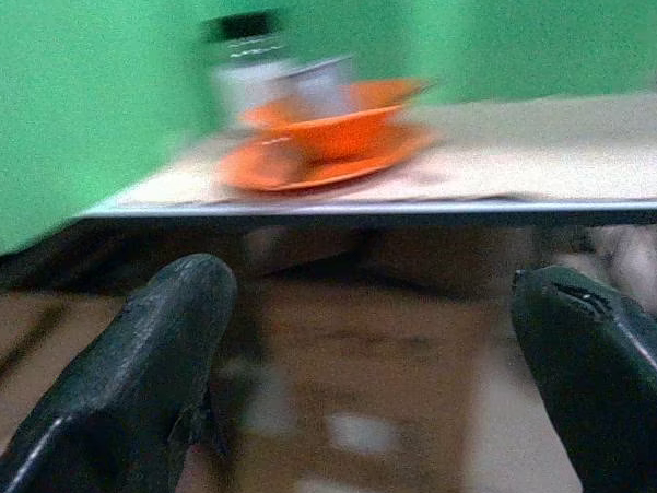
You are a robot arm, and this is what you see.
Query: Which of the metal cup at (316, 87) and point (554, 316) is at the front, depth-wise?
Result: Point (554, 316)
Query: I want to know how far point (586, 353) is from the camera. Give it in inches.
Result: About 2.8 in
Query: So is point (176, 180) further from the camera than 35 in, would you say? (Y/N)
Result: N
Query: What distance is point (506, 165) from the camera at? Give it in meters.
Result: About 0.414 m
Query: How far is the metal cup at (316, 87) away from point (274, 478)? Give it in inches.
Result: About 29.9 in
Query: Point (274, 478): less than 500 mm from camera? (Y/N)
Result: N
